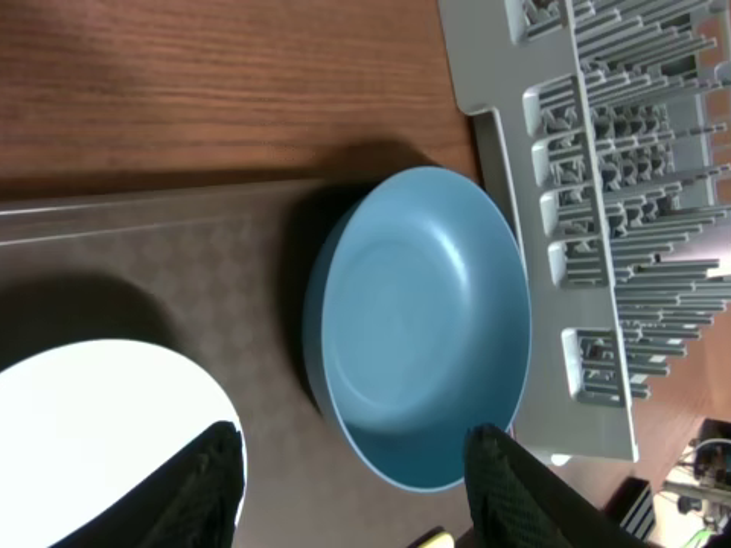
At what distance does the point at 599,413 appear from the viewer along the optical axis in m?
0.39

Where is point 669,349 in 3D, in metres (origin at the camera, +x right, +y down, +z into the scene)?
(0.302, 0.075, 0.498)

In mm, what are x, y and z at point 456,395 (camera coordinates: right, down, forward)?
(67, 90, 370)

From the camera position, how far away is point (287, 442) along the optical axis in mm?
289

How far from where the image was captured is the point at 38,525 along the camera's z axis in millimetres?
205

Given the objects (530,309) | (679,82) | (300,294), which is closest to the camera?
(300,294)

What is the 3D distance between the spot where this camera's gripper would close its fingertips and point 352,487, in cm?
24.9

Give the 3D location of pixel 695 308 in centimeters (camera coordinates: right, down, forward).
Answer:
(39.5, 4.1, 59.9)

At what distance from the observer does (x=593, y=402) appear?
393mm

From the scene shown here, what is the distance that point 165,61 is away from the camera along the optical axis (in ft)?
0.83

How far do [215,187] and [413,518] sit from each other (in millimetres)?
267

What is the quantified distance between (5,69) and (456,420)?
1.082 feet

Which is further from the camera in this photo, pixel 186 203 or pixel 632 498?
pixel 632 498

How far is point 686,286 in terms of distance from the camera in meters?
0.51

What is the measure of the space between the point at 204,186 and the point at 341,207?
0.308ft

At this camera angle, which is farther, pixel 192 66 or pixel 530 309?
pixel 530 309

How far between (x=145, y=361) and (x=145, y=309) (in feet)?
0.14

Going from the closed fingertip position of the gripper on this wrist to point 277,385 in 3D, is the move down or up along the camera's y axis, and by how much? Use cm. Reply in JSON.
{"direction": "down", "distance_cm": 3.1}

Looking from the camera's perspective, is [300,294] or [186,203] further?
[300,294]

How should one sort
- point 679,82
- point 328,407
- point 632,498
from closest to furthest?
point 328,407
point 632,498
point 679,82

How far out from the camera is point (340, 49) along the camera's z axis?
0.33m

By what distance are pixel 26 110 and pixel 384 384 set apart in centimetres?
25.6

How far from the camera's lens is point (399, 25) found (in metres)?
0.37

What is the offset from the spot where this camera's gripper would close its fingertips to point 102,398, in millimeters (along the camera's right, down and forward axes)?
(-115, 22, 124)

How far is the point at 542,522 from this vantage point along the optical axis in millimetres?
62

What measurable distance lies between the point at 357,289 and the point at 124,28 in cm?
19.7

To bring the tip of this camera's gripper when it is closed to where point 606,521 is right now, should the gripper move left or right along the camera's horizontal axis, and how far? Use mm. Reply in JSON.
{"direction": "right", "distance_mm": 33}
